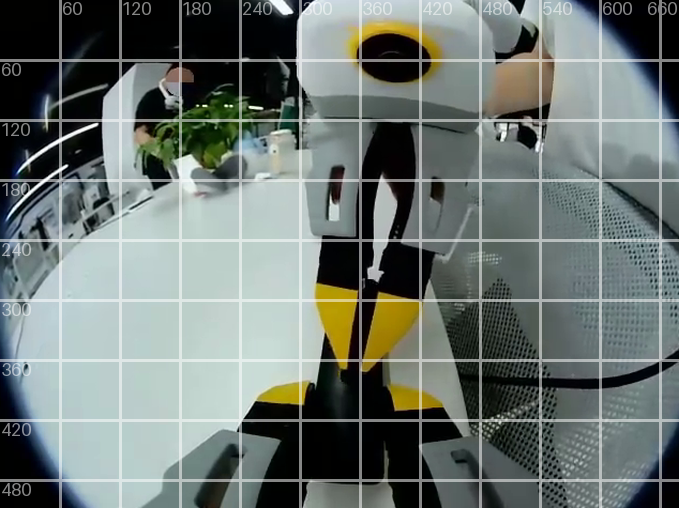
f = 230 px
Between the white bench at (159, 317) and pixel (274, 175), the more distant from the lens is pixel (274, 175).
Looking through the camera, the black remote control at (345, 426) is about 9 cm away.
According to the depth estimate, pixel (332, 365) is 13 cm from the camera.
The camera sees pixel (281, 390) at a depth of 9 cm.
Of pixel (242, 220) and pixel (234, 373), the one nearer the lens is pixel (234, 373).
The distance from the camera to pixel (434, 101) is 7 cm.
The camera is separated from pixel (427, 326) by 16 cm.
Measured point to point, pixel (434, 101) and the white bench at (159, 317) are 27 cm apart.
